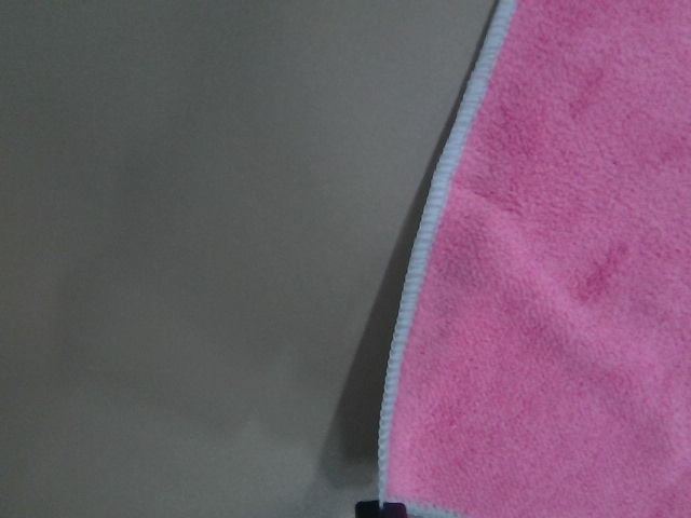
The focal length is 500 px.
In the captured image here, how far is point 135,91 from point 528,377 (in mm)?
169

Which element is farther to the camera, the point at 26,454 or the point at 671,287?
the point at 671,287

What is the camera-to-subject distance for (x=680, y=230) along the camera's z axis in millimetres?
188

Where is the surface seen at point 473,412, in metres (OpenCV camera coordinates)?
(0.046, 0.055, 0.182)

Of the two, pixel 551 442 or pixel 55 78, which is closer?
pixel 55 78

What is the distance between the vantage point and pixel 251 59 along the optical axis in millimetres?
169

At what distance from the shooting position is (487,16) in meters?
0.177

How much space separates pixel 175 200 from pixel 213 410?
0.240 ft

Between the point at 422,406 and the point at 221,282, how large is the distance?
84 mm

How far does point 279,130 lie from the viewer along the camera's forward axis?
17.1 cm

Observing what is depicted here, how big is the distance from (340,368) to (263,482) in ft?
0.158

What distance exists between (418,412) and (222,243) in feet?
0.299

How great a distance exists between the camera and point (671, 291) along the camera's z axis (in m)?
0.188

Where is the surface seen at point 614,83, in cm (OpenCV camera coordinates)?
(9.9, -6.5, 18.3)

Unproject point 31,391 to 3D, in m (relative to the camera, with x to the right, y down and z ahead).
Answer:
(-0.104, 0.043, 0.166)

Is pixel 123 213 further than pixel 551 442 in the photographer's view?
No

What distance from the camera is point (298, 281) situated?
174 millimetres

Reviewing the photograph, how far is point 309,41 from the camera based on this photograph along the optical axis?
170mm

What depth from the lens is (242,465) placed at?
6.87 inches

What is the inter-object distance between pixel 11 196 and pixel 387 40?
0.135 meters

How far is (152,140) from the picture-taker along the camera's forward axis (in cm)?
16.6
